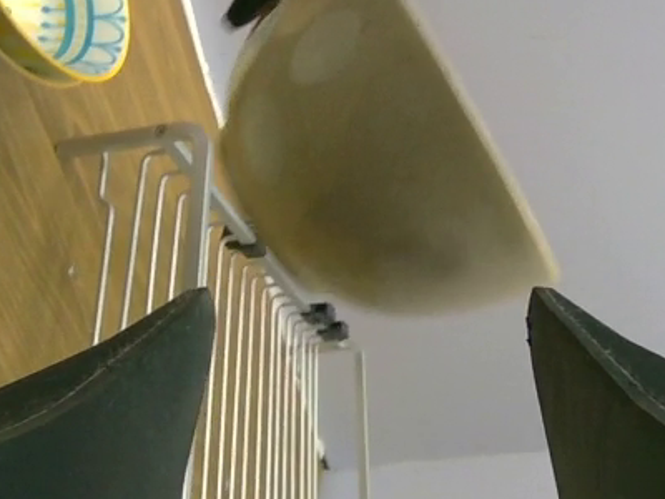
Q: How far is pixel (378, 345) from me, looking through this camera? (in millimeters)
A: About 812 mm
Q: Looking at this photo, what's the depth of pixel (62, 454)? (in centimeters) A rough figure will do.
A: About 9 cm
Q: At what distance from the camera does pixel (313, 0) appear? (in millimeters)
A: About 159 mm
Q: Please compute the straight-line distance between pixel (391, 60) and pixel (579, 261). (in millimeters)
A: About 634 mm
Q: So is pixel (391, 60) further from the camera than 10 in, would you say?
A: No
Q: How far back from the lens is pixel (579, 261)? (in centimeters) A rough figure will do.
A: About 72 cm
